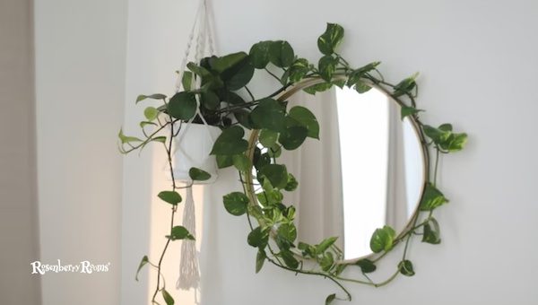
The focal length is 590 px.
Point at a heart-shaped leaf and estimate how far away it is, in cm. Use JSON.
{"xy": [269, 115], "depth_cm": 148.2}
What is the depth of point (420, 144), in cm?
144.3
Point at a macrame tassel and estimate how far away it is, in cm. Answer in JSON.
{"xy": [188, 248], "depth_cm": 169.9}
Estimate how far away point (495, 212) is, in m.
1.384
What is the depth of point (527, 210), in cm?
135.6
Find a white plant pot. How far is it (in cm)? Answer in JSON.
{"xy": [195, 151], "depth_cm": 160.1}
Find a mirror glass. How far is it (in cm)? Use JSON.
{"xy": [355, 169], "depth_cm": 152.3}
